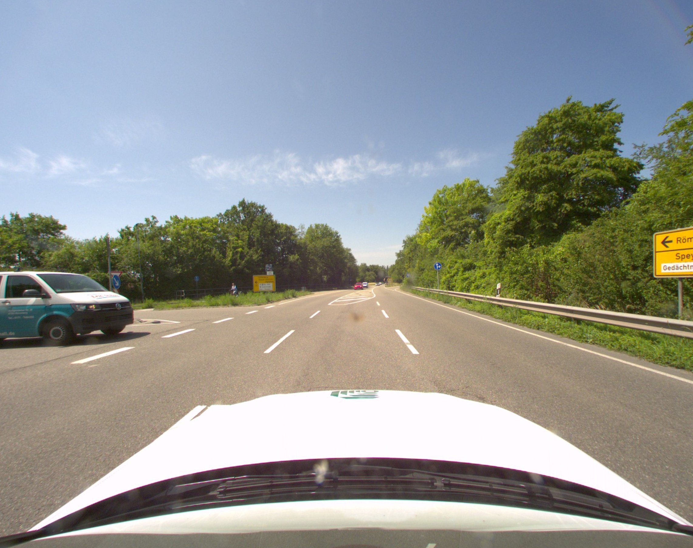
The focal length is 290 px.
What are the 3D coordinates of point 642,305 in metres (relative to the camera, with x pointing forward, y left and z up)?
(8.71, -8.87, -0.94)

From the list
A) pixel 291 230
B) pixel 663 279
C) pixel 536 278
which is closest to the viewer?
pixel 663 279

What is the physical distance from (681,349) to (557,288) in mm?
6895

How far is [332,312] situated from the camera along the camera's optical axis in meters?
14.1

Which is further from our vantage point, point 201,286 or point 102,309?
point 201,286

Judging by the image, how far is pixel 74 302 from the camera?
7501 mm

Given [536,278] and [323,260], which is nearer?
[536,278]

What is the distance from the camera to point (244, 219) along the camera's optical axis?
48193mm

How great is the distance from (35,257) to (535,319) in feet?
148

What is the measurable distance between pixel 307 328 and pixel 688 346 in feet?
27.0

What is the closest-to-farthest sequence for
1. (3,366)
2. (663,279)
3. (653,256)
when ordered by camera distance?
(3,366) < (653,256) < (663,279)

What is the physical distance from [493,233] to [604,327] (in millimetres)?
12307

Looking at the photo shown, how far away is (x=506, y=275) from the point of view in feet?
48.6

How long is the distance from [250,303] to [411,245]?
1598 inches

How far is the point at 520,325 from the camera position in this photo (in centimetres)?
919

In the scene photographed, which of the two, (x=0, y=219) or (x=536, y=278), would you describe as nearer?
(x=536, y=278)

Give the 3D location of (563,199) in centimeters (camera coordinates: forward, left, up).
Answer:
(1490, -1100, 372)

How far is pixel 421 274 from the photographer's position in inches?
1439

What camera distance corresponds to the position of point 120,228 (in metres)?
36.9

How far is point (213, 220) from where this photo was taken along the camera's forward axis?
42.3 meters

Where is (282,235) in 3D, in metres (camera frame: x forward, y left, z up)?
(51.39, 11.07, 6.53)

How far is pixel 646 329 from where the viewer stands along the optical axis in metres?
5.64

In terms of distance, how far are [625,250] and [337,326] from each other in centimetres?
933
